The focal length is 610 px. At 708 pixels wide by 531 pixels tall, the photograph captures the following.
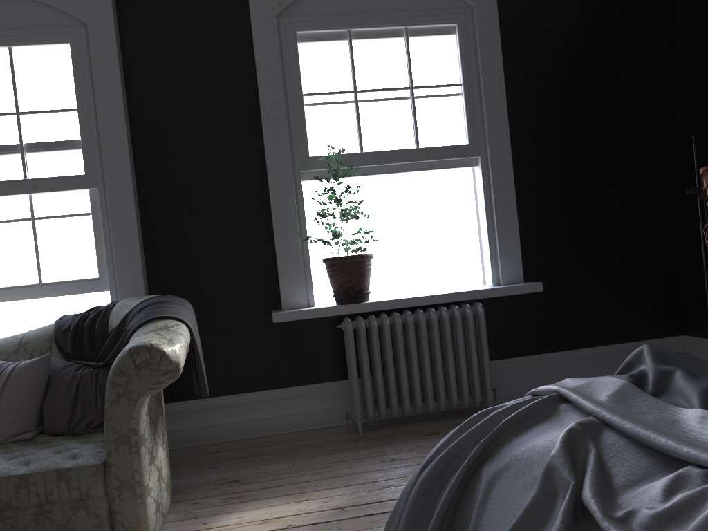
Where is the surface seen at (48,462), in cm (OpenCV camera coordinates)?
(-140, 85, 281)

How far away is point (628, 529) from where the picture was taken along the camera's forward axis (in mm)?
1269

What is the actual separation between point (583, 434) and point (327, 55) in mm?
3598

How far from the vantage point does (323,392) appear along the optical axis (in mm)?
4579

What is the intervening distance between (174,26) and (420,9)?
1801 millimetres

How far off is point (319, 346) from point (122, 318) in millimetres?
1574

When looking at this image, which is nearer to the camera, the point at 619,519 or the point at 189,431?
the point at 619,519

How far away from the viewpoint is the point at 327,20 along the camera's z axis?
4.46 m

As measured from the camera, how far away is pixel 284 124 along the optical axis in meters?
4.40

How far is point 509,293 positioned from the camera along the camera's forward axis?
449 centimetres

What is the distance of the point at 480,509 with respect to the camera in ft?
5.78

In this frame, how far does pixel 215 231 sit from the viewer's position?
14.7 ft

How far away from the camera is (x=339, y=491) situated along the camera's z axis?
328 centimetres

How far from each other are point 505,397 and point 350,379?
1.27m

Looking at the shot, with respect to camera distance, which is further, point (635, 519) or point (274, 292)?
point (274, 292)

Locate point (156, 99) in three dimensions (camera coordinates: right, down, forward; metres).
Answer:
(-1.42, -1.28, 4.40)

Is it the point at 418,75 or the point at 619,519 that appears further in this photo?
the point at 418,75

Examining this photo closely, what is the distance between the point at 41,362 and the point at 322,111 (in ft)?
8.23

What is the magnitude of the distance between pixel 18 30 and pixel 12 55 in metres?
0.17

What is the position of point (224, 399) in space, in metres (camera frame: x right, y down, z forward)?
(-0.95, 0.89, 4.49)

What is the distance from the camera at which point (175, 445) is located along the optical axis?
441cm
